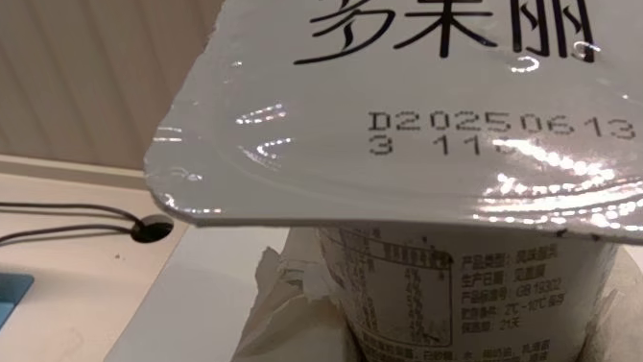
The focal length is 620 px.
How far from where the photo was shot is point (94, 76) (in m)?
0.861

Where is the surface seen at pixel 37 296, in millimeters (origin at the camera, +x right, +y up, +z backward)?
(-352, -146, -817)

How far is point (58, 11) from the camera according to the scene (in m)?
0.811

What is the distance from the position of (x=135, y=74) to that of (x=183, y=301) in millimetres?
724

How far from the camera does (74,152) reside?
965mm

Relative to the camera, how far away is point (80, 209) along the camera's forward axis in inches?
36.63

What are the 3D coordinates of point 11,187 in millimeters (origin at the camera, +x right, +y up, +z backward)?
(-450, -14, -977)

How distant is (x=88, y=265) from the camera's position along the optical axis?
85.1cm

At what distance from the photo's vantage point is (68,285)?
2.712 feet

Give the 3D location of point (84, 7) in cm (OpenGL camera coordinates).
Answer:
(-27.3, 20.0, -79.5)

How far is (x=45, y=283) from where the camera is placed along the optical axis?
2.727 ft

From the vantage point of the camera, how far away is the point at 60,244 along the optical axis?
88.6 centimetres

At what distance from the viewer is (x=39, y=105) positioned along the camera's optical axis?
3.026 feet
